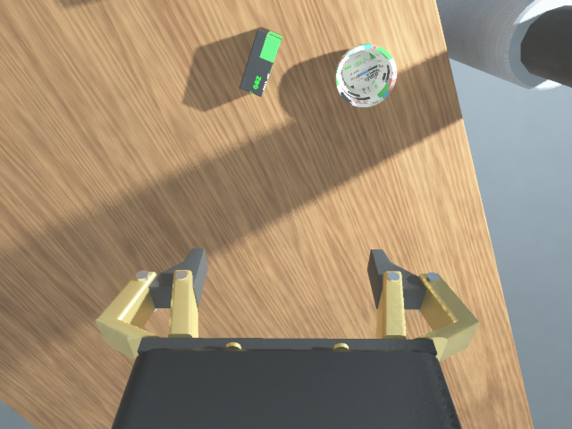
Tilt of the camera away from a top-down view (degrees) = 29
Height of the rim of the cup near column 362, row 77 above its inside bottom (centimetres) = 3.9
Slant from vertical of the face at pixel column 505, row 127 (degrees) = 90
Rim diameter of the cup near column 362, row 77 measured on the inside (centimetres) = 5.0
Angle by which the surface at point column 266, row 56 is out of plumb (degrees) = 90
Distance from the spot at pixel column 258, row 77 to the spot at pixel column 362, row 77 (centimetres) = 11.3
